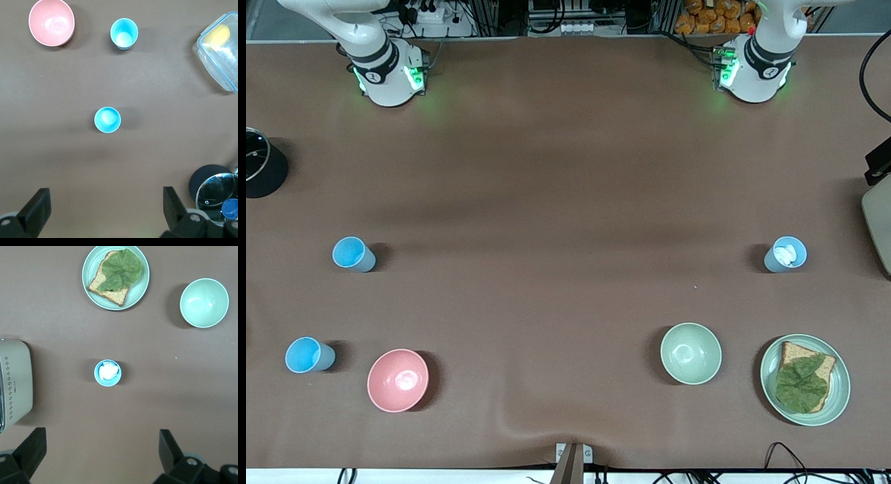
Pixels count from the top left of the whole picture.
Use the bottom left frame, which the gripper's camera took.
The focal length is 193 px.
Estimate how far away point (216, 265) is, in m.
0.571
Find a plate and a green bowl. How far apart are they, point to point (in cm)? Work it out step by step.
Plate: at (90, 266), depth ≈ 58.1 cm
Green bowl: at (204, 302), depth ≈ 57.8 cm
Gap across the image ≈ 36.0 cm
Depth gap = 58.1 - 57.8 = 0.3 cm
Straight-line distance = sqrt(gap across the image^2 + depth gap^2) = sqrt(36.0^2 + 0.3^2) = 36.0 cm
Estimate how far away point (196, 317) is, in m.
0.582
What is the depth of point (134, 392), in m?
0.636
